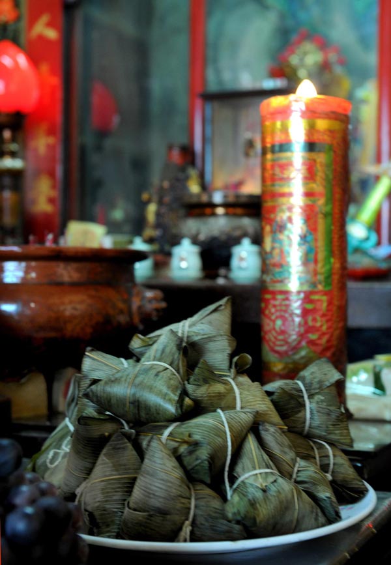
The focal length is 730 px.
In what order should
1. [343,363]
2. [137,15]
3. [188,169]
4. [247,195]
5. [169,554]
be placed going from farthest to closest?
[137,15] → [188,169] → [247,195] → [343,363] → [169,554]

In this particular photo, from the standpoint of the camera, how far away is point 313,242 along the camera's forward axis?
4.18ft

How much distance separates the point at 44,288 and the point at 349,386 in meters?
0.65

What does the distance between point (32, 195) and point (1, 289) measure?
5712mm

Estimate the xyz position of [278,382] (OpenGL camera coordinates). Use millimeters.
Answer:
(107, -129, -940)

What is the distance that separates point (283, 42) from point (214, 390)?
631cm

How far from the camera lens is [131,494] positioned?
2.42 feet

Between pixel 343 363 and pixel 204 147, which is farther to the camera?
pixel 204 147

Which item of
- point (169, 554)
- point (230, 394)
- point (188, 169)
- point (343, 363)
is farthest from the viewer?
point (188, 169)

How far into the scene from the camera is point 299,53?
6.38m

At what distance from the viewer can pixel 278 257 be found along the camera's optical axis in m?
1.29

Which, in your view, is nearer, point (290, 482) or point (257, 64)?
point (290, 482)

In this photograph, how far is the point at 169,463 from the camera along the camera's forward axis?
72 cm

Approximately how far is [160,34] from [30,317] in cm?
628

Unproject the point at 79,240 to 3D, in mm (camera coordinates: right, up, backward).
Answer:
(-379, 138, -2385)

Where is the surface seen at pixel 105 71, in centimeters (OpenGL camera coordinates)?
(-88, 207, -716)

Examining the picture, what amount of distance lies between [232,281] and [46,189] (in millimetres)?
4577

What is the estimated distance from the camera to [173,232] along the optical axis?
3393mm

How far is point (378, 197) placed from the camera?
342cm

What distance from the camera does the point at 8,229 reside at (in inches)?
266

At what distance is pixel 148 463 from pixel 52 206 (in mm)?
6293

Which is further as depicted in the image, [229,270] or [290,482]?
[229,270]

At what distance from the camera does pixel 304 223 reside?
1271 millimetres
